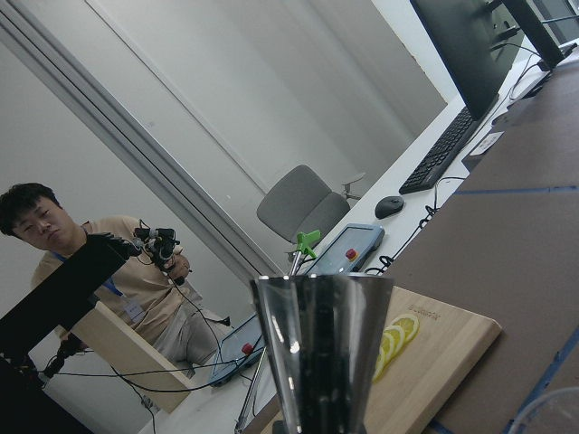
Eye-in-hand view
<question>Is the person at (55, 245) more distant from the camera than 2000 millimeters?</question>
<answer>No</answer>
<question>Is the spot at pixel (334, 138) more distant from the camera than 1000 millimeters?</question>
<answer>Yes</answer>
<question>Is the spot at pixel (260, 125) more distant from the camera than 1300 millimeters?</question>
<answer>Yes</answer>
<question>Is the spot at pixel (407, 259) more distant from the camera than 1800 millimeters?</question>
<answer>No</answer>
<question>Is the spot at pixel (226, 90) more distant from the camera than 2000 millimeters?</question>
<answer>Yes</answer>
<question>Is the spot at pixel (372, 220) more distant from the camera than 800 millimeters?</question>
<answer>Yes</answer>
